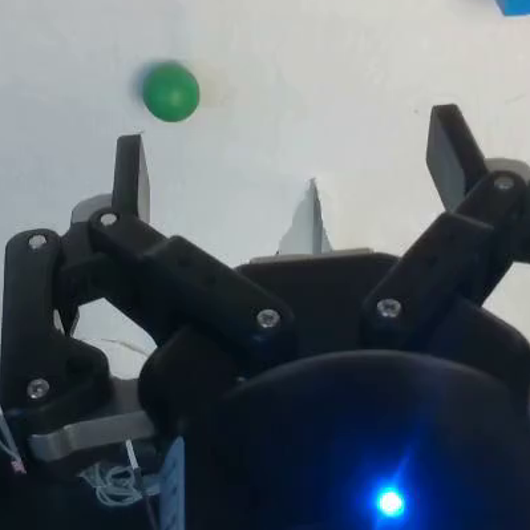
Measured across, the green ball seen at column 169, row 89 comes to 42 mm.
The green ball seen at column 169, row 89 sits 592 mm from the camera.
